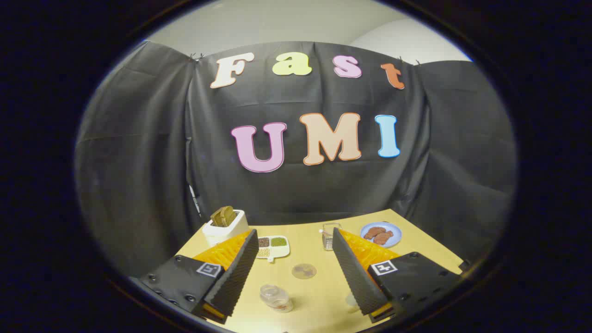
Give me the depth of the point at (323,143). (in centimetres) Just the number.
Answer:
84.5
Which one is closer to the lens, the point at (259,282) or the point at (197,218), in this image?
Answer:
point at (259,282)
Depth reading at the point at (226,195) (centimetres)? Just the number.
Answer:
85.1
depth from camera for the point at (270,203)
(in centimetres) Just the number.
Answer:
89.4
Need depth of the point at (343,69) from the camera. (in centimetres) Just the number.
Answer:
72.4
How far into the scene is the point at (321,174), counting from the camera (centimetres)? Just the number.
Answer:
88.1
